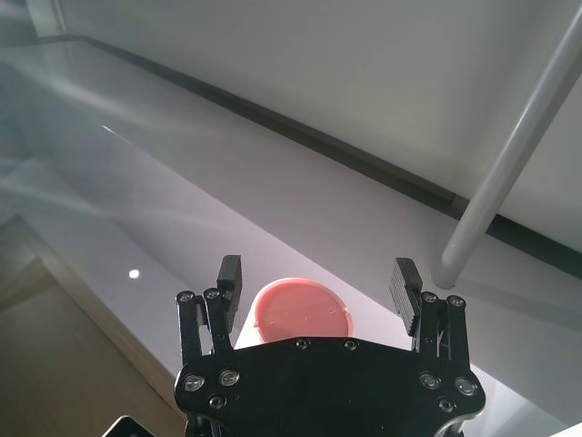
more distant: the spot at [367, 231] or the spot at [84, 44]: The spot at [84, 44]
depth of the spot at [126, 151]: 103.8 cm
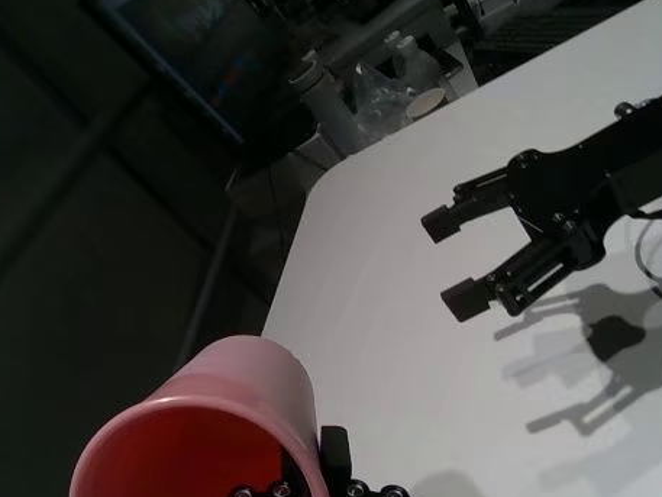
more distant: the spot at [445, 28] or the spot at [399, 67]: The spot at [445, 28]
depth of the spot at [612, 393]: 33.3 cm
